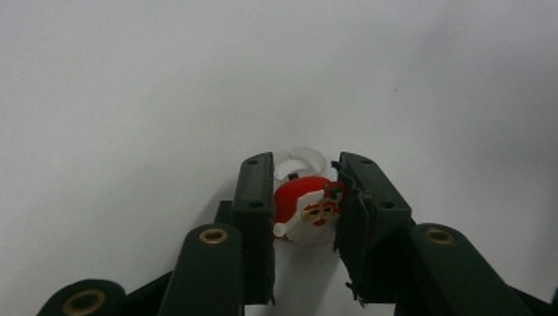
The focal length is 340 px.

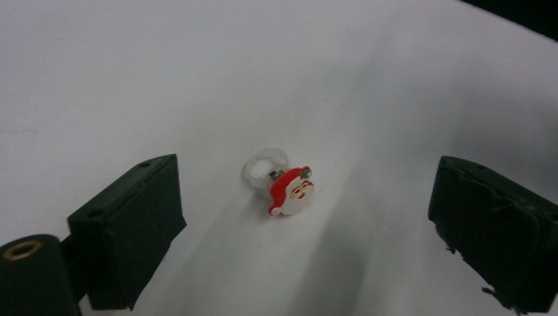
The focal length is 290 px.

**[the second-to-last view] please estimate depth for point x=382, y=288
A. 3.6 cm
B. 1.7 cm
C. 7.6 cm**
C.

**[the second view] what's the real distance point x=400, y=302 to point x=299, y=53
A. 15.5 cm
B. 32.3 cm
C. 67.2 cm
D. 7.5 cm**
A.

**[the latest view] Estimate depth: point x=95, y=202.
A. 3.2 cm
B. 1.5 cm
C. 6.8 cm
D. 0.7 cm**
C.

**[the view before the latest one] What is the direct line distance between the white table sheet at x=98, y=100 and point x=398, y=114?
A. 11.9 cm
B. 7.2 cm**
A.

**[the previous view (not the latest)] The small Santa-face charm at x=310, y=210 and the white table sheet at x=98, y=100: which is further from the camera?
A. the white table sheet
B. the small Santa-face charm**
A.

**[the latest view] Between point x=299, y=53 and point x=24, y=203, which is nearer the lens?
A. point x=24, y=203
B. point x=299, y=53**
A.

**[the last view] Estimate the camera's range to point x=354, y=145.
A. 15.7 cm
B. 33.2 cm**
A.

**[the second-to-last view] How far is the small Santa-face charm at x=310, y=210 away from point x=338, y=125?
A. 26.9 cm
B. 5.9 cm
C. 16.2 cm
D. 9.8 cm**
B.

